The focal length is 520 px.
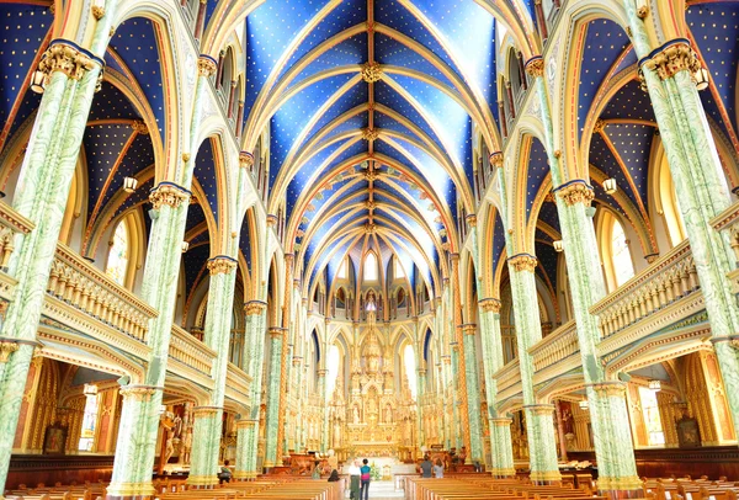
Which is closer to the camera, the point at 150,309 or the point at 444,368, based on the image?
the point at 150,309

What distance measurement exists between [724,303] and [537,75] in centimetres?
905

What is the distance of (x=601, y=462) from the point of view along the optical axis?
10703mm

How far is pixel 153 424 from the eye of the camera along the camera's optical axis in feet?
35.4

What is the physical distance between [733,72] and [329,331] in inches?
1259

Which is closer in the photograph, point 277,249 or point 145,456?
point 145,456

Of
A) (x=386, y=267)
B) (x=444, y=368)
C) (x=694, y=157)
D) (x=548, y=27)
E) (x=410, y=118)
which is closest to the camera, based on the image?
(x=694, y=157)

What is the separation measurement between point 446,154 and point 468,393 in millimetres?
11257

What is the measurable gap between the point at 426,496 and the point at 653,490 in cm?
459

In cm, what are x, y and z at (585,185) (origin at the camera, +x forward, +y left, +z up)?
(1258, -522, 156)

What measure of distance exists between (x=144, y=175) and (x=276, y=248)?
8.31 metres

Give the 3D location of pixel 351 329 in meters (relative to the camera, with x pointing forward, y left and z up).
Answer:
(42.19, 1.45, -6.44)

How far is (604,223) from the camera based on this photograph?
21250mm

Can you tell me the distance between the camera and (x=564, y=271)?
26.4 m

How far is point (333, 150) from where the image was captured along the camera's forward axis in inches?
1088

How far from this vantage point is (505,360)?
3045 centimetres

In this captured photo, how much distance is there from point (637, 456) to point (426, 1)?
61.1ft

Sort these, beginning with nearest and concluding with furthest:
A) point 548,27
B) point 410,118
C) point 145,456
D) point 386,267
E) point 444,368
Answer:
point 145,456 < point 548,27 < point 410,118 < point 444,368 < point 386,267

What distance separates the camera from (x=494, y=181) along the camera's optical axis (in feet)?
65.9

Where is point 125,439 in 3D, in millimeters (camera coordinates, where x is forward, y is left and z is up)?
(10406, 4888, -3780)

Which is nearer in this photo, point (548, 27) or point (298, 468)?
point (548, 27)

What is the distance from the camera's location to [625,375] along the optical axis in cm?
1098

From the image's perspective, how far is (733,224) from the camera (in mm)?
7148
